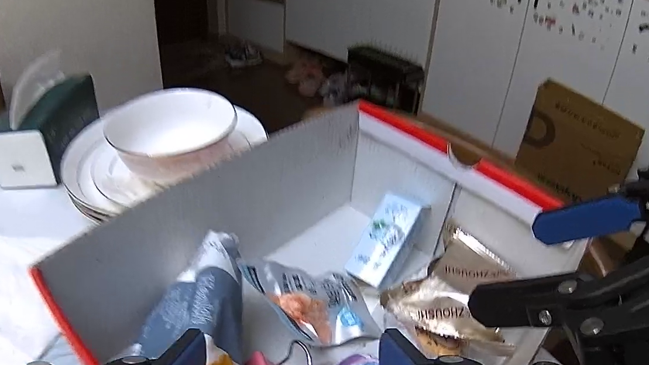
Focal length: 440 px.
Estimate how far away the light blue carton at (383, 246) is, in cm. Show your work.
Physical span ≈ 7.2 cm
Edges: (364, 282), (409, 199)
Span in pixels = √((409 − 364)² + (282 − 199)²) = 94 px
Distance from the camera = focal length × physical span / span in pixels = 440 × 7.2 / 94 = 33.7 cm
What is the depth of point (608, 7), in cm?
112.0
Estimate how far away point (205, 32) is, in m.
2.946
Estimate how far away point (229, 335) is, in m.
0.232
